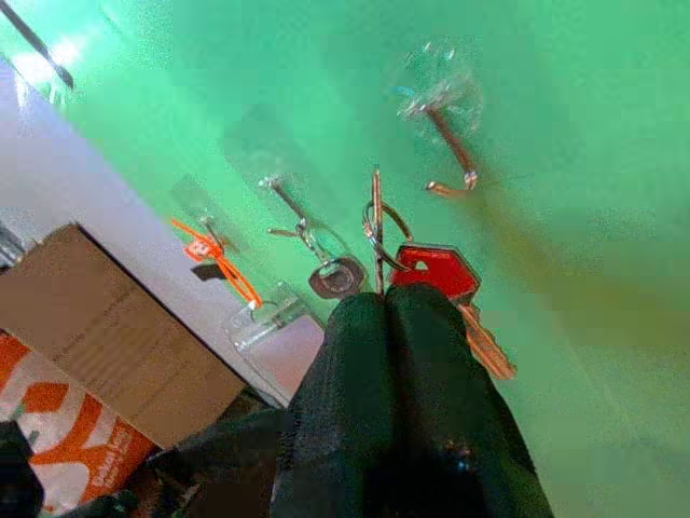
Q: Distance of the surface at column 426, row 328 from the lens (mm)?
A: It's 76 mm away.
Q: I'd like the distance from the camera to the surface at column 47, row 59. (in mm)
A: About 284 mm from the camera.
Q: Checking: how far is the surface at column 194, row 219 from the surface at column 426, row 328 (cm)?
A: I'd say 26.2 cm.
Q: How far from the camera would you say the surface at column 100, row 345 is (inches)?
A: It's about 20.5 in away.
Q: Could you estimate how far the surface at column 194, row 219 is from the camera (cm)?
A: 30.6 cm from the camera.
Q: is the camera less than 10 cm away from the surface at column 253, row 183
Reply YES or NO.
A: NO
